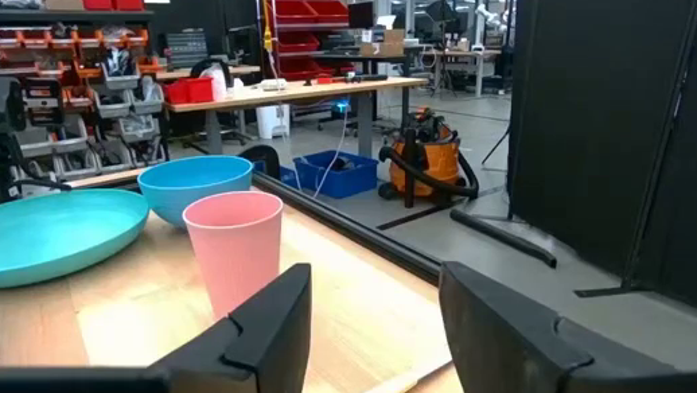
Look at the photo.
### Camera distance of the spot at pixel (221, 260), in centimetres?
That's 33.2 cm.

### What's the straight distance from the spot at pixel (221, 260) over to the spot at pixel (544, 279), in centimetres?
I get 191.1 cm.

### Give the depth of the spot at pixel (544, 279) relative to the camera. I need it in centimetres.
Maybe 195.2 cm.

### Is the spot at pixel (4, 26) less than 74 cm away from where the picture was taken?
No

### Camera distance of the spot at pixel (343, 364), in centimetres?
I'd say 34.0 cm.

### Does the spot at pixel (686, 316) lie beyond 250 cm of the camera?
No

